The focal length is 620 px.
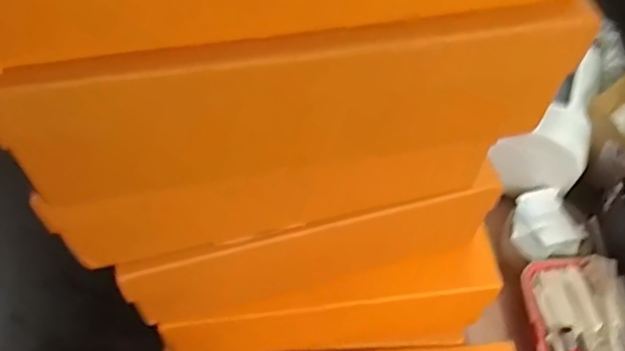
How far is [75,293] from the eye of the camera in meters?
1.28

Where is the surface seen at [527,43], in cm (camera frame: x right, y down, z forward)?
(11.1, -6.7, 31.8)

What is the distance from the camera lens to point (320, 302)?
52.5 centimetres

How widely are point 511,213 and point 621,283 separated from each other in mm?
149

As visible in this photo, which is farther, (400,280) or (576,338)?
(576,338)

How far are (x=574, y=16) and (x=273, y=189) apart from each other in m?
0.21

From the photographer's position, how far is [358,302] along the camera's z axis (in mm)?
532

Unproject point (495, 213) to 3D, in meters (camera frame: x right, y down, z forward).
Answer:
(0.226, 0.048, 0.742)

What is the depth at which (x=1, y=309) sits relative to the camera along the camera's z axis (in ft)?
4.78

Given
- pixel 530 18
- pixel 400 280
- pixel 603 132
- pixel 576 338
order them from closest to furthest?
pixel 530 18
pixel 400 280
pixel 576 338
pixel 603 132

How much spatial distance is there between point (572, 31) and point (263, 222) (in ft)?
0.76

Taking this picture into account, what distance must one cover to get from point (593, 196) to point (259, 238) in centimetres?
46.9

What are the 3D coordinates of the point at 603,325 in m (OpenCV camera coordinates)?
(0.302, 0.156, 0.611)

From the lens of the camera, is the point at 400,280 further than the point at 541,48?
Yes

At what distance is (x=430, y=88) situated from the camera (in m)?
0.33

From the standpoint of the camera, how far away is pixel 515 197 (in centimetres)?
72.4

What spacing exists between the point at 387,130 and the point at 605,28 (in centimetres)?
59.2

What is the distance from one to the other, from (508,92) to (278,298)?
269 mm

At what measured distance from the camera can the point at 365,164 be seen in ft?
1.28

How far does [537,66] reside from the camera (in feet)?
1.07

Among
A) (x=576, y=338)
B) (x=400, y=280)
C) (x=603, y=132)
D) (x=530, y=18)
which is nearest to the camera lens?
(x=530, y=18)

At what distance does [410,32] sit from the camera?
0.998 ft
